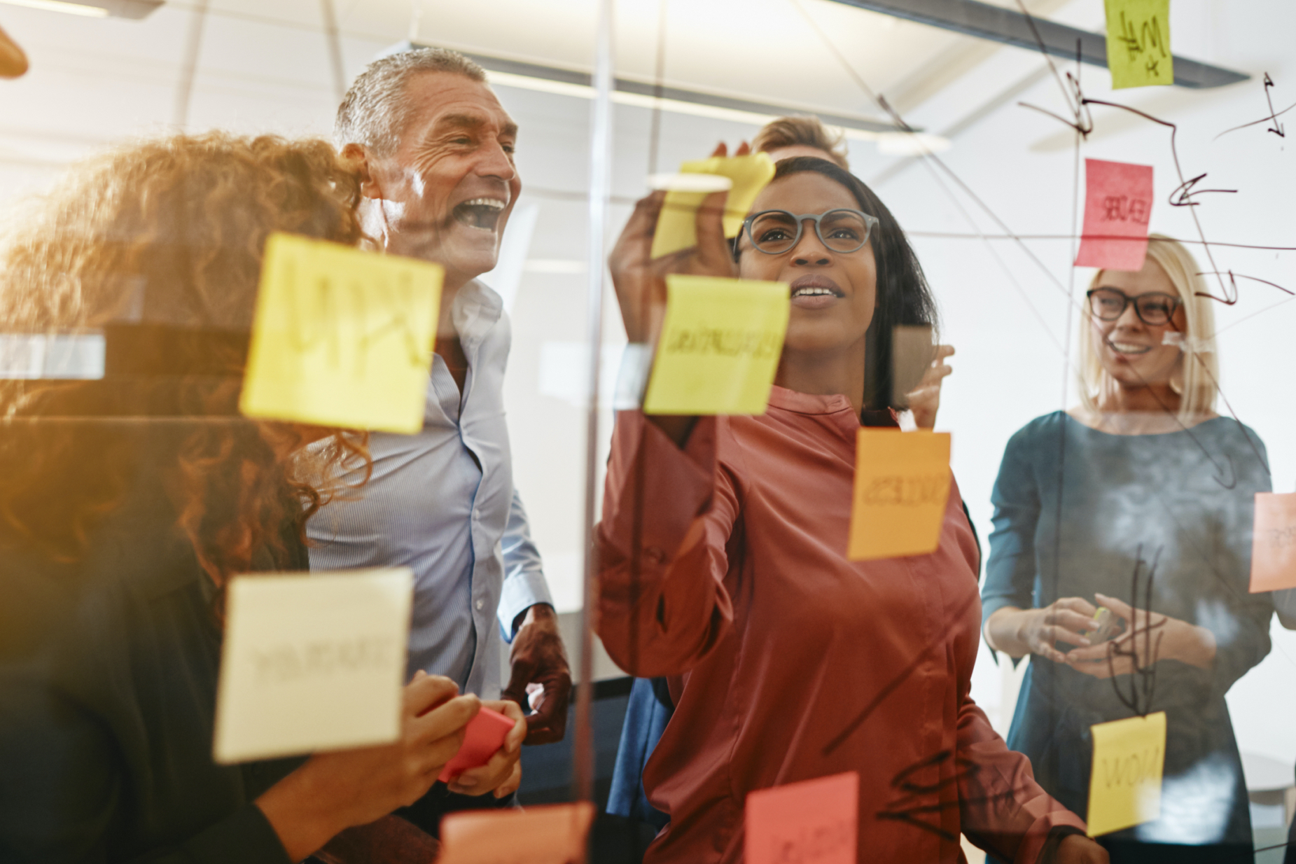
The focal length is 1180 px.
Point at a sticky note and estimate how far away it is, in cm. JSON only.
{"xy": [341, 337], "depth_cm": 49.9}
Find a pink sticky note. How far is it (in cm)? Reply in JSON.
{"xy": [1115, 215], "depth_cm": 81.7}
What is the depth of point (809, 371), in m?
0.665
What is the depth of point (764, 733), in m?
0.643
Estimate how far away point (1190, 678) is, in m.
0.850
